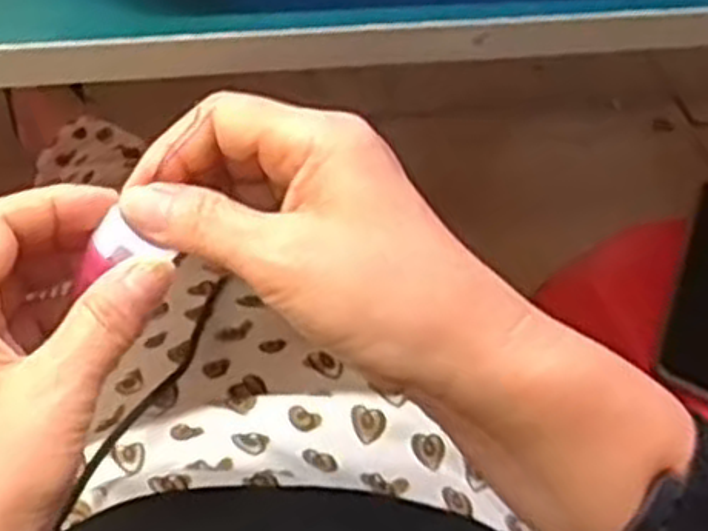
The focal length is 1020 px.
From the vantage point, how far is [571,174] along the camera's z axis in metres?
1.417

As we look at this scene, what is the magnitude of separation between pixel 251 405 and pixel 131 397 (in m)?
0.076

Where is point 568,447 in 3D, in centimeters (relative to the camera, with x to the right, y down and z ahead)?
(6.0, 5.2, 32.5)

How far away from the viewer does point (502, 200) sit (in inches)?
55.38

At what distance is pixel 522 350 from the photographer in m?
0.318

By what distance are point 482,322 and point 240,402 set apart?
22.6cm

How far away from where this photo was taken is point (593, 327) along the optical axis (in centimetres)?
67.3

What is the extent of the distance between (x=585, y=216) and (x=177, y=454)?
1.037 m

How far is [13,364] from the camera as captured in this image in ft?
0.955

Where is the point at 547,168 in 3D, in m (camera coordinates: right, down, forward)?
(0.241, -0.130, 1.407)

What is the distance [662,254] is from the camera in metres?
0.681

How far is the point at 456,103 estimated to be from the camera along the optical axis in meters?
1.361

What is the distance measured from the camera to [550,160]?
1405 mm

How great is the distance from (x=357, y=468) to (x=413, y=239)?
218 mm

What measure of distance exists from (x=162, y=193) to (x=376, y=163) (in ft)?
0.229

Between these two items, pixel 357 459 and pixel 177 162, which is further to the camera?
pixel 357 459

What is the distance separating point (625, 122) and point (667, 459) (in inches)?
44.28

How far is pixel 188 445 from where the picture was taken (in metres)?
0.491

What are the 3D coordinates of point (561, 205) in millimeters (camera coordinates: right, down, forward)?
(260, -83, 1425)
